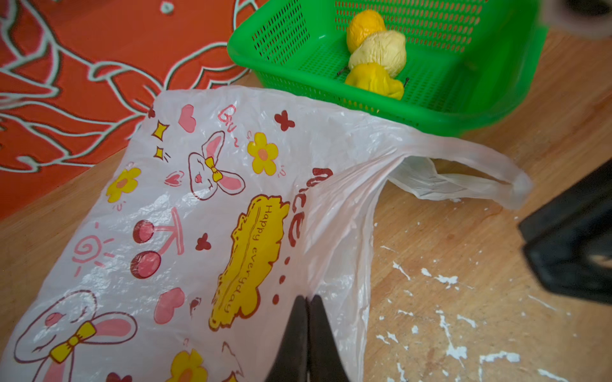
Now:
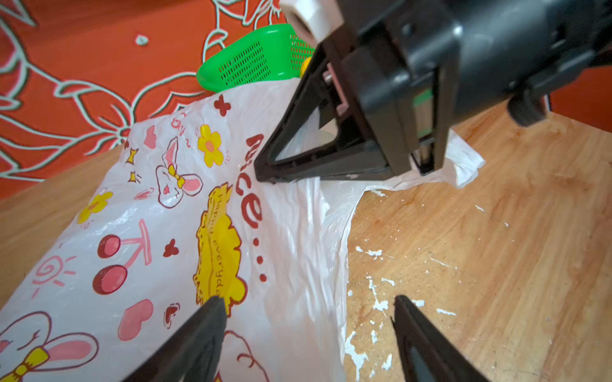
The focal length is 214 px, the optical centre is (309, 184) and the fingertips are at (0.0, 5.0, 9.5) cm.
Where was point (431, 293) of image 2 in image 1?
[530, 345]
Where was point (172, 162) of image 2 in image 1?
[213, 155]
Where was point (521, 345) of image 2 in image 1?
out of view
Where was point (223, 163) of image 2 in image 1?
[275, 175]
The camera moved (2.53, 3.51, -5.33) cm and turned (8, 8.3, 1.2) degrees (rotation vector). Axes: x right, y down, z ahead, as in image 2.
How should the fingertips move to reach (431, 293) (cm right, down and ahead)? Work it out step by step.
Same point in image 1: (530, 345)
Lens distortion: small
Corrected for the turn = (530, 345) rotated by (-8, -8.3, -1.2) degrees = (497, 366)
Shift in y = 366 - 293 = 73 px
Pixels from centre = 366 - 184 = 182 px
Depth = (focal length * move down - pixels from centre * move ahead) / shift = (214 * 3.51 - 182 * (-5.33)) / 73 = (751.14 - (-970.06)) / 73 = 1721.2 / 73 = 23.6 cm
Right of the camera: about 13.5 cm
Down from the camera: about 11.2 cm
Offset = (right, down, depth) - fingertips = (13.5, 11.2, 23.6) - (0.0, 5.0, 9.5) = (13.5, 6.2, 14.1) cm
Would the fingertips close on that exact spot? no
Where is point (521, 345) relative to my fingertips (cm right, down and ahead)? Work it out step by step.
Same point in image 1: out of view, so can't triangulate
Depth: about 20.5 cm
Right of the camera: about 20.3 cm
Down from the camera: about 14.5 cm
Offset = (right, down, depth) - fingertips = (20.3, 14.5, 20.5) - (0.0, 5.0, 9.5) = (20.3, 9.5, 11.0) cm
Would the fingertips close on that exact spot? no
